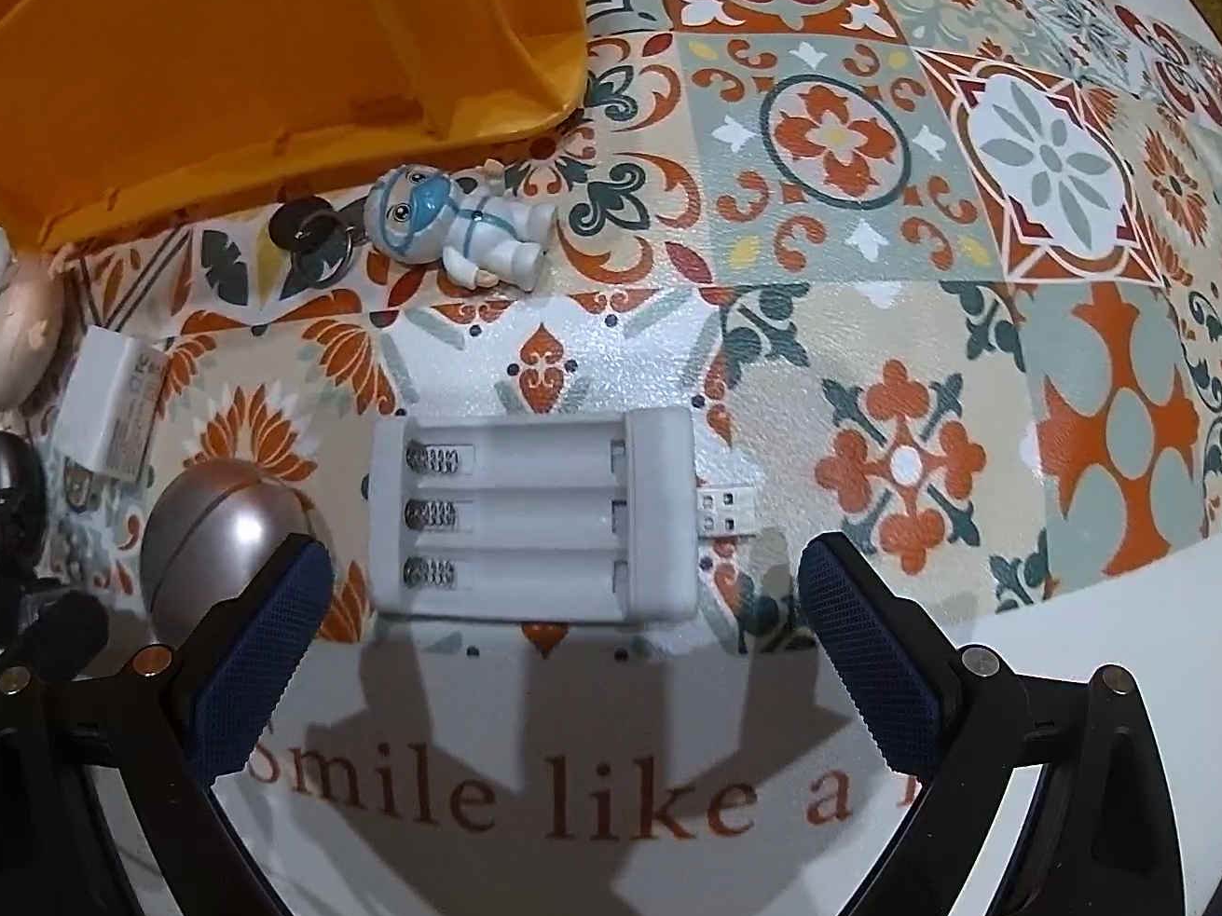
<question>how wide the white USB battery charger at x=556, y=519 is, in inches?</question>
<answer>~1.9 inches</answer>
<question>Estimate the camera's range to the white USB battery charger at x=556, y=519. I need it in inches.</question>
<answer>~5.1 inches</answer>
